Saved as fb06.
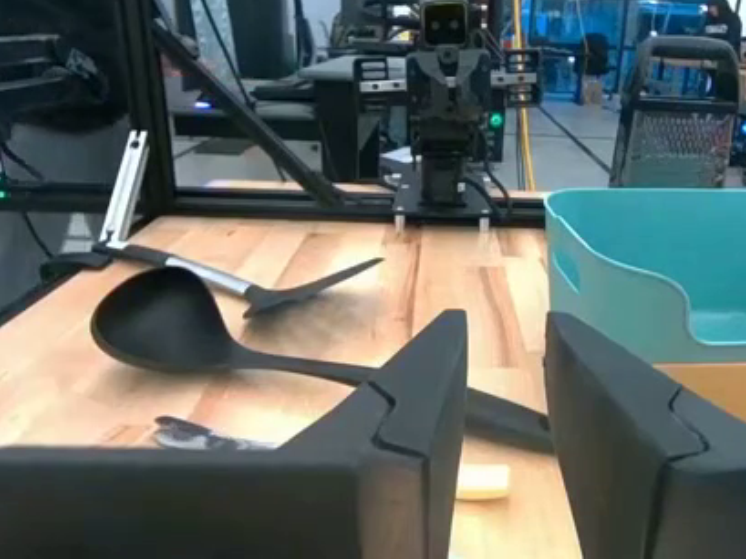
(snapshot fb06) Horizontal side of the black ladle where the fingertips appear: right
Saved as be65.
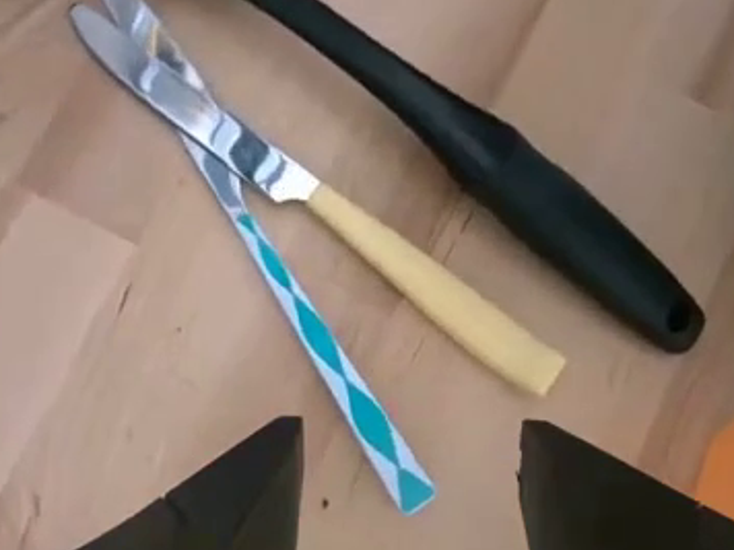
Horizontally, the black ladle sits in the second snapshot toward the right.
